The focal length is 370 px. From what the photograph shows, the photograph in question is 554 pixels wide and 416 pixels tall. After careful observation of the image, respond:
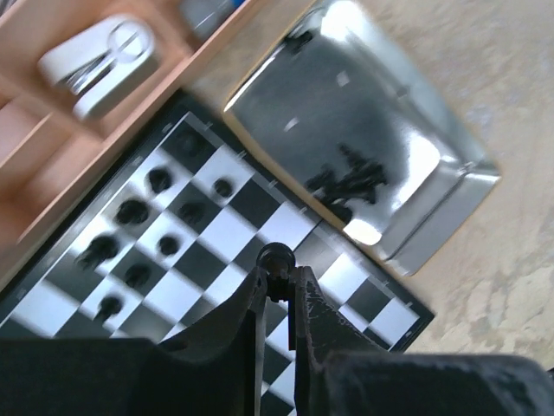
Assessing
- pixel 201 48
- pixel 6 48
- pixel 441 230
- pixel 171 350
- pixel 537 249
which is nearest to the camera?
pixel 171 350

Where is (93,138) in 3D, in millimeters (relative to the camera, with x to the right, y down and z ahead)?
(-113, -43, 238)

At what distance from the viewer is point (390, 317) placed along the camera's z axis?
1.036ft

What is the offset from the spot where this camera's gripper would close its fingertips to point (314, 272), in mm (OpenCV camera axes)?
(27, 26, 153)

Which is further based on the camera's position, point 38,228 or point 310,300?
point 38,228

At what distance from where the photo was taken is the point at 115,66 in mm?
225

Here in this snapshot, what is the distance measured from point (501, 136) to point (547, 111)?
51 mm

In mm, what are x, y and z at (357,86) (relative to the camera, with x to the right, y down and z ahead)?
(65, -97, 293)

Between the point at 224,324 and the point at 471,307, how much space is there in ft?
1.090

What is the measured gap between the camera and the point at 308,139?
11.64 inches

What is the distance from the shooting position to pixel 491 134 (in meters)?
0.316

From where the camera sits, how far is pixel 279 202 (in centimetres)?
28.8

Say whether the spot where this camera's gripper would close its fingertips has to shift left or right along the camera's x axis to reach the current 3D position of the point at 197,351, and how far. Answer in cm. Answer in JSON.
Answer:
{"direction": "left", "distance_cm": 1.8}

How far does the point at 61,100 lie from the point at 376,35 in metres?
0.218

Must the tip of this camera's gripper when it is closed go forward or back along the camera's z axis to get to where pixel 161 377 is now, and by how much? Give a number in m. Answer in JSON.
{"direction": "back", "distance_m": 0.112}

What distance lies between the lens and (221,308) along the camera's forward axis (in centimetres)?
9.9

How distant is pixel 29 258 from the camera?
281mm

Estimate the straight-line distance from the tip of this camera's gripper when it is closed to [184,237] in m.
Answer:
0.153

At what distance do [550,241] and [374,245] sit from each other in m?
0.186

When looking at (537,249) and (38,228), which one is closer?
(38,228)

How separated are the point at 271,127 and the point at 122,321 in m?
0.186

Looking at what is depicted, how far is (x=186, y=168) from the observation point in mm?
275

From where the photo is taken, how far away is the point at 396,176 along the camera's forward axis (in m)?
0.309

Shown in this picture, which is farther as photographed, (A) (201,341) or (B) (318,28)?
(B) (318,28)

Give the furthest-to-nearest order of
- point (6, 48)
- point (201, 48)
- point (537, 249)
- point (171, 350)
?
point (537, 249) > point (201, 48) > point (6, 48) > point (171, 350)

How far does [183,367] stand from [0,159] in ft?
0.808

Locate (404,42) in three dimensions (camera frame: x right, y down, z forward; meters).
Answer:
(0.104, -0.135, 0.295)
